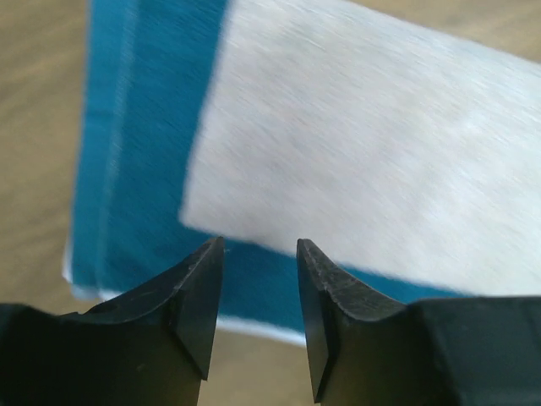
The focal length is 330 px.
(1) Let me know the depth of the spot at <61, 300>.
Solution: about 7.3 inches
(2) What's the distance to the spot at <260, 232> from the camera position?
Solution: about 7.2 inches
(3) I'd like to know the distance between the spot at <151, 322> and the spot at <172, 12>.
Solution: about 6.2 inches
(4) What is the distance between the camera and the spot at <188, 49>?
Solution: about 6.5 inches
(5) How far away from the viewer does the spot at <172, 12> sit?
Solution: about 6.4 inches
